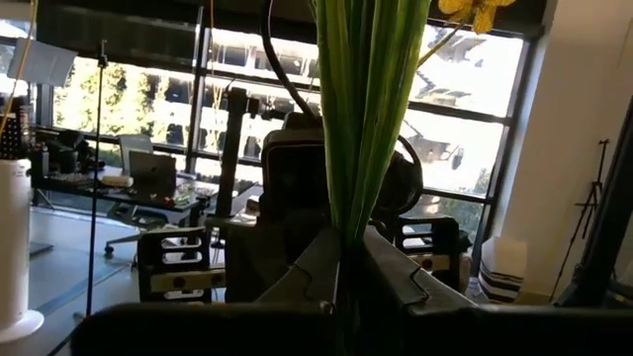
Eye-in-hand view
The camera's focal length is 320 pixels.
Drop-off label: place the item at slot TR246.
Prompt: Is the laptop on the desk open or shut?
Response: The laptop on the desk is open.

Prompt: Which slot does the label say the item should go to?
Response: TR246

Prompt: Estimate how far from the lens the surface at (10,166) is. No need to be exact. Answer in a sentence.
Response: In this image, the depth of the surface at (10,166) is roughly 1.61 m.

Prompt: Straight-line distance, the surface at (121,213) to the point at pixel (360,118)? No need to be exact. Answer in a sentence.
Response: The surface at (121,213) and the point at pixel (360,118) are 3.30 m apart.

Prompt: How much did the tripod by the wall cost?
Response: Can't tell from the photo

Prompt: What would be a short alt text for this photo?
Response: Gripper holding green stems near office windows

